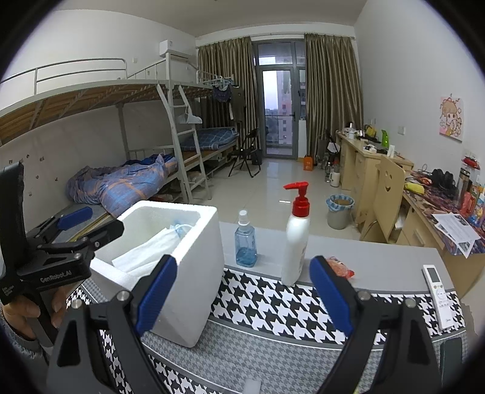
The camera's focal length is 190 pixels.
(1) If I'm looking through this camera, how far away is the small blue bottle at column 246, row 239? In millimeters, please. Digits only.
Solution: 355
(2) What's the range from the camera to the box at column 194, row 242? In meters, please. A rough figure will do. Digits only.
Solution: 0.22
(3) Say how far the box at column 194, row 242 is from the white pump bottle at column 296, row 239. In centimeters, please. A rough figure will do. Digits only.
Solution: 15
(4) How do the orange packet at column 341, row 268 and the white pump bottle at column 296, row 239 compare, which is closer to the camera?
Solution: white pump bottle
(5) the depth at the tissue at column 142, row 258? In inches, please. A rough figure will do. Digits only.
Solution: 9
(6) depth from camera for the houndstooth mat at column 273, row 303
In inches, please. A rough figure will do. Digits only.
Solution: 12
